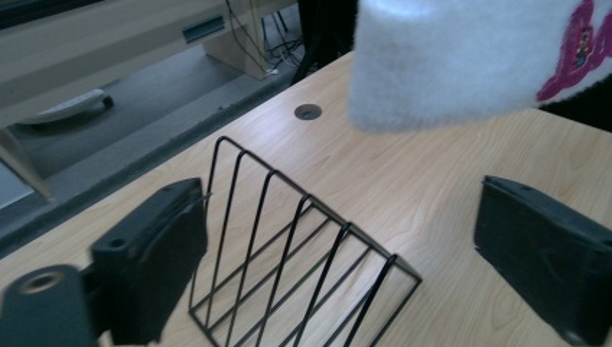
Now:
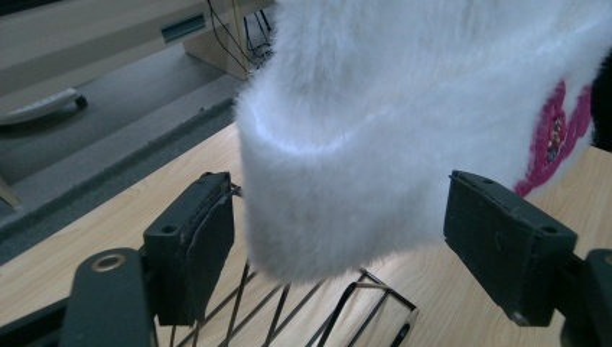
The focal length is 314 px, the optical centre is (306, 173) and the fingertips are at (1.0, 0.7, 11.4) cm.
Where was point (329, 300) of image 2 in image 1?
[332, 273]
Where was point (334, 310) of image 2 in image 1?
[334, 284]
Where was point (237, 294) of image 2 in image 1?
[243, 269]
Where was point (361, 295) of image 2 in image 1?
[365, 267]
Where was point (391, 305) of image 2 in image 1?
[395, 275]
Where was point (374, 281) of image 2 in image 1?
[380, 253]
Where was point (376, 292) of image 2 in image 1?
[379, 262]
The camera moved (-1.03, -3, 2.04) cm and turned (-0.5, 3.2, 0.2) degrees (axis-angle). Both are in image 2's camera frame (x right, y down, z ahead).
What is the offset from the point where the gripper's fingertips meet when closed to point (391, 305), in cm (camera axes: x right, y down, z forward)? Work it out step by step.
Match in image 1: (395, 275)
Lens distortion: small
Without the rotation = (395, 275) rotated by (0.5, -3.2, -0.2) degrees = (376, 270)
Shift in y = 270 - 305 = -35 px
Pixels from centre = 270 - 173 = 97 px
Depth = (focal length * move down - pixels from centre * move ahead) / shift = (314 * (-3) - 97 * 2.04) / (-35) = (-942 - 197.88) / (-35) = -1139.88 / (-35) = 32.6 cm
Right of the camera = (x - centre x) * depth / focal length = (391 - 306) * 32.6 / 314 = 8.8 cm
Down from the camera = (y - centre y) * depth / focal length = (305 - 173) * 32.6 / 314 = 13.7 cm
Offset = (right, down, depth) - fingertips = (8.8, 13.7, 32.6) - (1.0, 0.7, 11.4) = (7.8, 13.0, 21.2) cm
Between the fingers? no
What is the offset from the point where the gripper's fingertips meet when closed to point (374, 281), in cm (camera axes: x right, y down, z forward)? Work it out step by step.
Match in image 1: (380, 253)
Lens distortion: small
Without the rotation = (380, 253) rotated by (0.5, -3.2, -0.2) degrees = (362, 249)
Shift in y = 249 - 281 = -32 px
Pixels from centre = 249 - 173 = 76 px
Depth = (focal length * move down - pixels from centre * move ahead) / shift = (314 * (-3) - 76 * 2.04) / (-32) = (-942 - 155.04) / (-32) = -1097.04 / (-32) = 34.3 cm
Right of the camera = (x - centre x) * depth / focal length = (374 - 306) * 34.3 / 314 = 7.4 cm
Down from the camera = (y - centre y) * depth / focal length = (281 - 173) * 34.3 / 314 = 11.8 cm
Offset = (right, down, depth) - fingertips = (7.4, 11.8, 34.3) - (1.0, 0.7, 11.4) = (6.4, 11.1, 22.9) cm
Between the fingers? no
